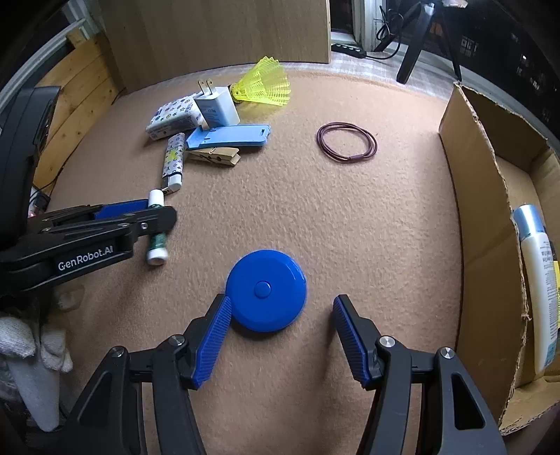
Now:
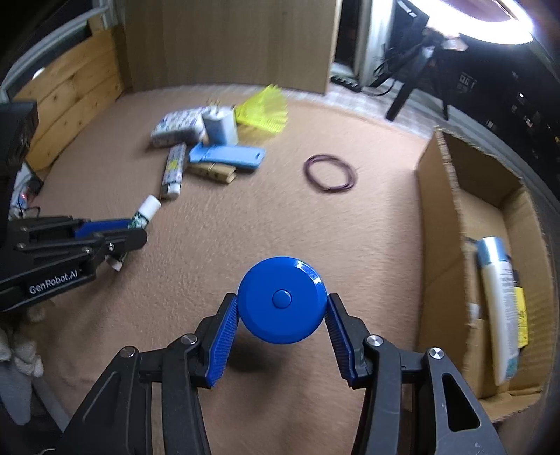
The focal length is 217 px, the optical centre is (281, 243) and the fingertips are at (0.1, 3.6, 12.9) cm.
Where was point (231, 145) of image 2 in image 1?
[232, 125]
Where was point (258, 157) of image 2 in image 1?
[263, 134]
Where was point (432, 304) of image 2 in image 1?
[476, 285]
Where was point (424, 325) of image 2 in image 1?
[465, 310]
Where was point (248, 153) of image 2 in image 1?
[251, 130]
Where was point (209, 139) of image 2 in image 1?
[208, 123]
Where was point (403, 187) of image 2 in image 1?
[428, 151]
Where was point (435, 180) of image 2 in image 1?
[464, 141]
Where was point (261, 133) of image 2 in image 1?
[263, 109]
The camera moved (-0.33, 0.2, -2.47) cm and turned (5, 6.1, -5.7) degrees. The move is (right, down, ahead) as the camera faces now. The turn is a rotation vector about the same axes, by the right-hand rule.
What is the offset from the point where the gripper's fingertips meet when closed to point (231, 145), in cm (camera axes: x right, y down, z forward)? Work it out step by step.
Same point in image 1: (232, 125)
Lens distortion: significant, but it mostly cancels in the depth
Without the rotation = (232, 125) rotated by (-5, -6.1, 5.7) degrees = (221, 140)
Shift in x = 221 − 231 = -10 px
Pixels from centre = 221 − 281 = -60 px
Depth = (focal length × move right − pixels from centre × move ahead) / shift = (217 × (-0.33) − (-60) × (-2.47)) / (-10) = (-71.61 − 148.2) / (-10) = -219.81 / (-10) = 22.0 cm
Right of the camera ≈ -5.6 cm
Down from the camera ≈ -10.9 cm
From the fingertips = (right, down, depth) − fingertips = (-5.6, -10.9, 22.0) − (0.1, 3.6, 12.9) = (-5.7, -14.5, 9.1) cm
Is that point where the fingertips would close? no
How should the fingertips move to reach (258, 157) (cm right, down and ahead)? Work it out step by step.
Same point in image 1: (263, 134)
Lens distortion: small
Without the rotation = (263, 134) rotated by (-5, -6.1, 5.7) degrees = (250, 153)
Shift in x = 250 − 258 = -8 px, too small to triangulate
Depth by eye ≈ 21.2 cm
Right of the camera ≈ -2.4 cm
Down from the camera ≈ -8.9 cm
From the fingertips = (right, down, depth) − fingertips = (-2.4, -8.9, 21.2) − (0.1, 3.6, 12.9) = (-2.5, -12.5, 8.3) cm
Is that point where the fingertips would close? no
